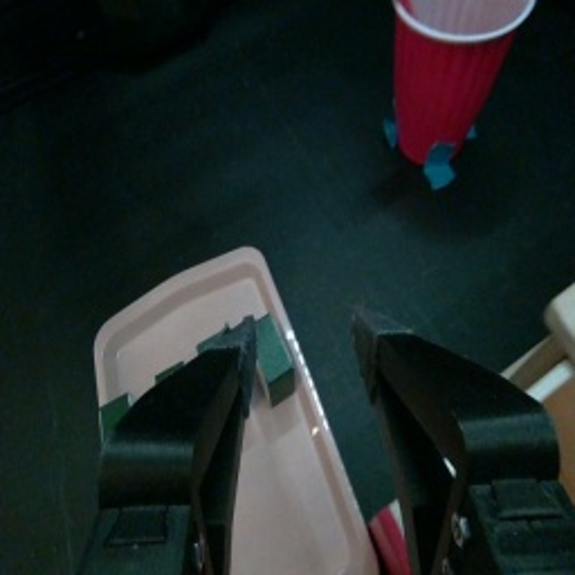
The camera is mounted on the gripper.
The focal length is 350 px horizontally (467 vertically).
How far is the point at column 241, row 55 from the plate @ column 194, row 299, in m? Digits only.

0.287

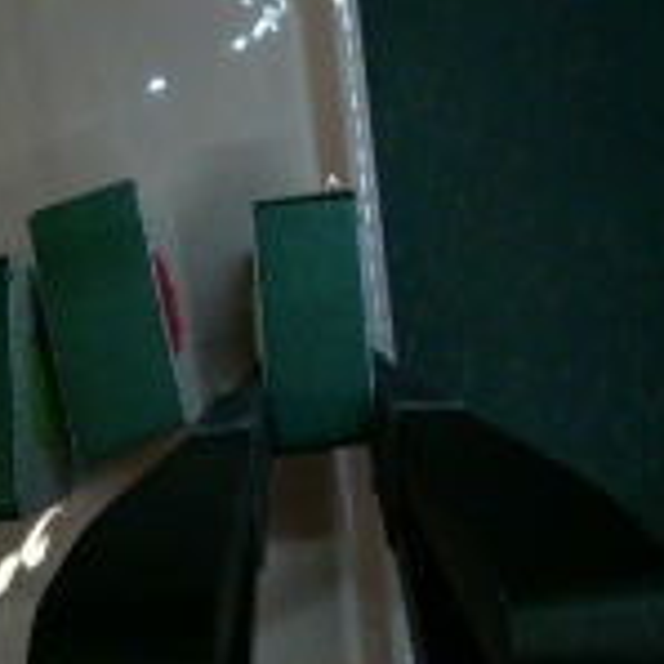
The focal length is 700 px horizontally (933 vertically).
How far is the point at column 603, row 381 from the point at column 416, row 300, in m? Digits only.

0.052

